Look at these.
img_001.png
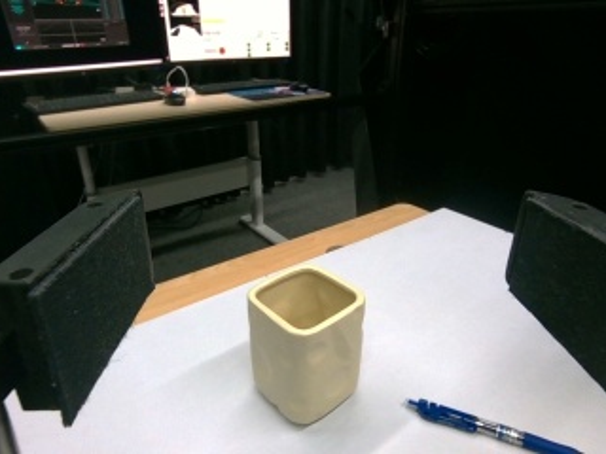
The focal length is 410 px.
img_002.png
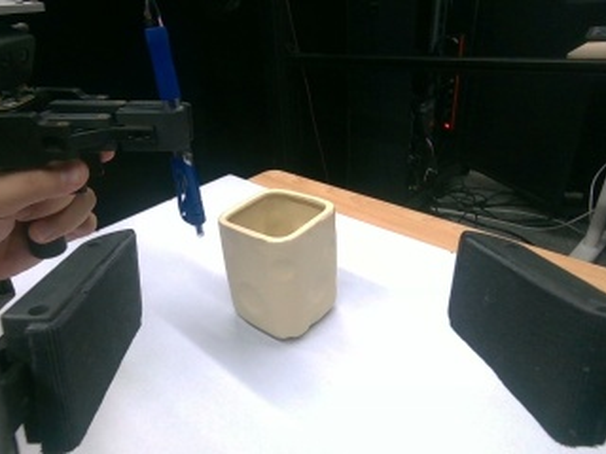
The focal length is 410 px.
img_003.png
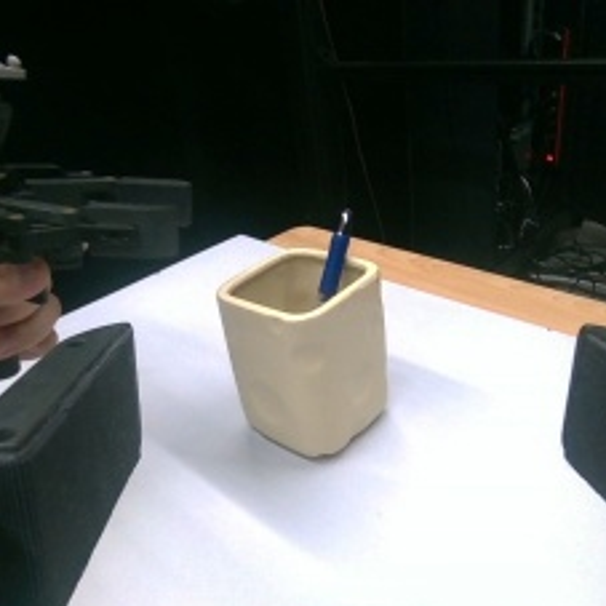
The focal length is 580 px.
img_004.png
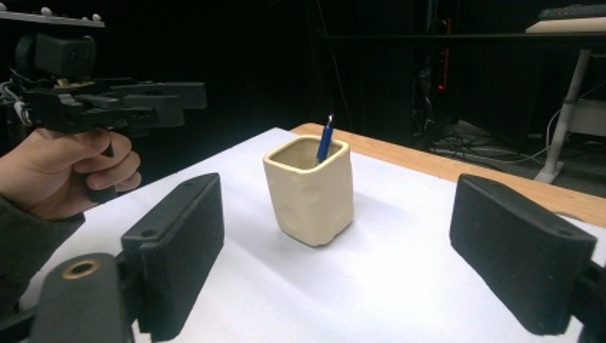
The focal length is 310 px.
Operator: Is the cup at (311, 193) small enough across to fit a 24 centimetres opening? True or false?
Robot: true
